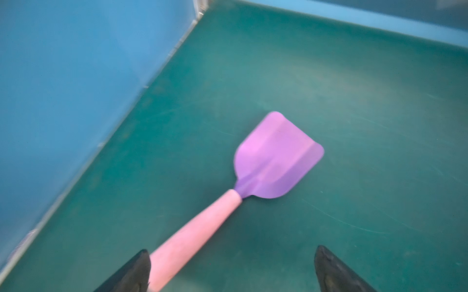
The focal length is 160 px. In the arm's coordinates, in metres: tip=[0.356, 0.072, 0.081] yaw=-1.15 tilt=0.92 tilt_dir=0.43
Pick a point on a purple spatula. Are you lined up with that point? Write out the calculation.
Purple spatula: at (275, 156)
Spot straight below the gripper: (229, 251)
Error right in the image ~ 0.051 m
Error up in the image ~ 0.085 m
Image right, in the arm's axes = (cos(yaw), sin(yaw)) = (cos(-1.15), sin(-1.15)) = (0.408, -0.913)
Image up, in the arm's axes = (-sin(yaw), cos(yaw)) = (0.913, 0.408)
Move = error right * image right + error up * image up = 0.051 * (0.408, -0.913) + 0.085 * (0.913, 0.408) = (0.098, -0.012) m
Target = tip + move = (0.356, 0.072) + (0.098, -0.012) = (0.454, 0.060) m
Distance to move = sqrt(0.098**2 + (-0.012)**2) = 0.099 m
Lined up (within 0.02 m)? 0.099 >= 0.02, so no
